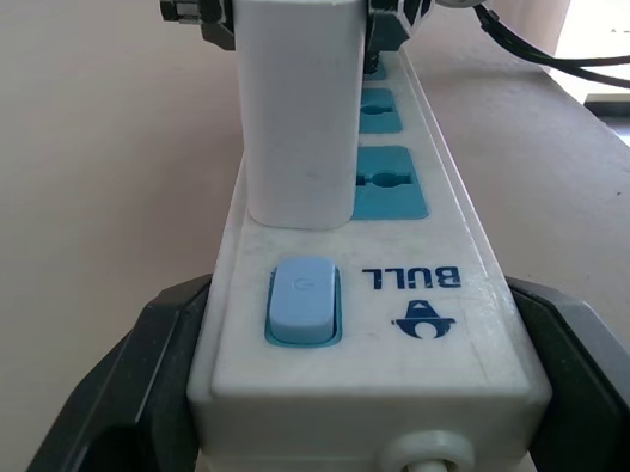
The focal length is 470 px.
What is the direct line distance between the spot at pixel (572, 135) and the pale blue rocker switch at (301, 304)? Roughly is fine. Don't use digits. eighteen centimetres
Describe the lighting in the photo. The lighting is soft and fairly dim, with a bright patch at the upper right.
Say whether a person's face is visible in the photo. No, no person's face is visible.
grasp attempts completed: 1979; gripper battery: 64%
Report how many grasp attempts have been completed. 1979 grasp attempts
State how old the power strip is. The photo doesn't show the power strip's age, so I can't tell.
please estimate depth for the spot at pixel (581, 311)
Roughly is fine. Don't use digits. eight centimetres
What's the 3D distance the spot at pixel (581, 311) to the spot at pixel (313, 374)? Roughly is fine. Don't use digits. four centimetres
